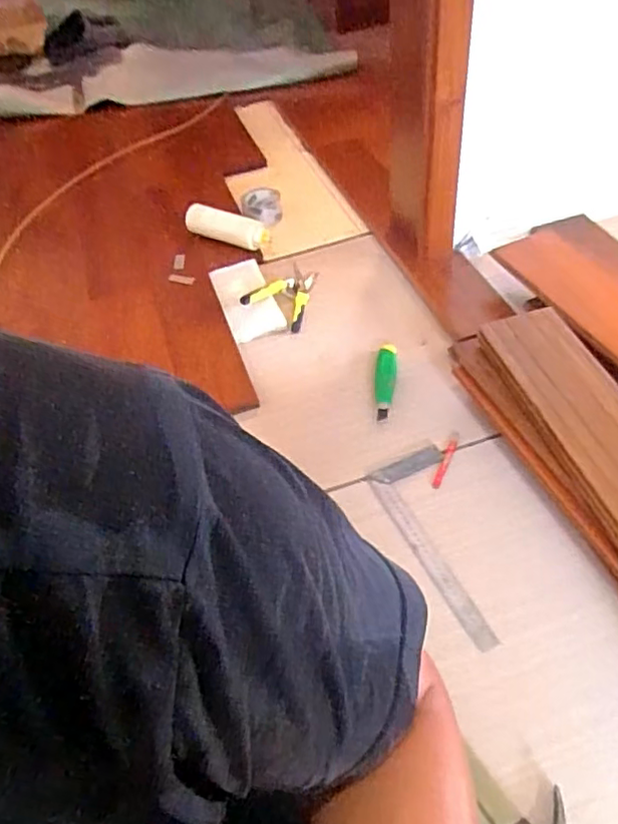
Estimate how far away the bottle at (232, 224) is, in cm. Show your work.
Edge pixels: (185, 214), (269, 240)
Physical size ≈ 19.8 cm
Size in pixels = √((269 - 185)² + (240 - 214)²) = 88 px
Focal length ≈ 640 px
Depth = focal length × physical size / size in pixels = 640 × 19.8 / 88 = 144.0 cm
